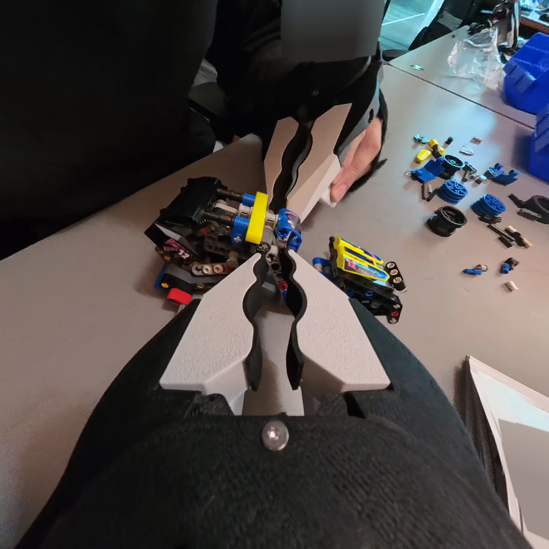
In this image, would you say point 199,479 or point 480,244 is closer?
point 199,479

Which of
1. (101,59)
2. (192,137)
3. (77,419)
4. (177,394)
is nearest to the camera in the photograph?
(177,394)

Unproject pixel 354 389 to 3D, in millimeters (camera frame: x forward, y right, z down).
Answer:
(63, 22, 31)

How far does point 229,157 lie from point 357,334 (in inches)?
10.31

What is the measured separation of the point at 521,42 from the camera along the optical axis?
3.350 feet

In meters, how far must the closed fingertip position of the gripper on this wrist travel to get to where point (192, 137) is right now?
0.19

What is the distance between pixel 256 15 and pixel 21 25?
0.23 meters

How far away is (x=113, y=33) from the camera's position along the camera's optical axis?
0.484ft

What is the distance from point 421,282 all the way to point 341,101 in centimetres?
17.1

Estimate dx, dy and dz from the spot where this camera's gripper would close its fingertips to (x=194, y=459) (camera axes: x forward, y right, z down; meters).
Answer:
(-0.107, -0.016, 0.051)

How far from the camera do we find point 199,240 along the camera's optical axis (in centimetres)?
14.2

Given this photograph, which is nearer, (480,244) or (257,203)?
(257,203)

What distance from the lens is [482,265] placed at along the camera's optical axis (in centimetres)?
23.9

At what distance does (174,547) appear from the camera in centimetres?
3.7

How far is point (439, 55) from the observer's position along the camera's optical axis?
0.72 m

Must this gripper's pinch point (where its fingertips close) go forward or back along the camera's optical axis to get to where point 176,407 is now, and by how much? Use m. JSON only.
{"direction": "back", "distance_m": 0.094}

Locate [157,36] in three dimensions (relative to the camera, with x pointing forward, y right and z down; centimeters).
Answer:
(16.9, -8.6, -17.5)

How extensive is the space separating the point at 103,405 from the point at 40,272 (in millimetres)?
166

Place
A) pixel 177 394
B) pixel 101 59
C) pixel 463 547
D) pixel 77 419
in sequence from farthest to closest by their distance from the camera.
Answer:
pixel 101 59, pixel 77 419, pixel 177 394, pixel 463 547

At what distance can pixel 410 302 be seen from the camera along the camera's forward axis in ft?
0.68

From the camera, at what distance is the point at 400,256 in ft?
0.77

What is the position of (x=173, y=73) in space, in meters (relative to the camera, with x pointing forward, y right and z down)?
(0.194, -0.085, -0.169)

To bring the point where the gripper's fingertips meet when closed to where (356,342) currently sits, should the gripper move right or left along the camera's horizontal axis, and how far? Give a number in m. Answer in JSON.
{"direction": "right", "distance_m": 0.027}

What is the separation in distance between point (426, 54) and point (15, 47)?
99.1 centimetres

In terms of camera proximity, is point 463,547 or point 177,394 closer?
point 463,547

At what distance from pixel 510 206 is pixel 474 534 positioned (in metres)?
0.43

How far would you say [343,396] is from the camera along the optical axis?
0.06 meters
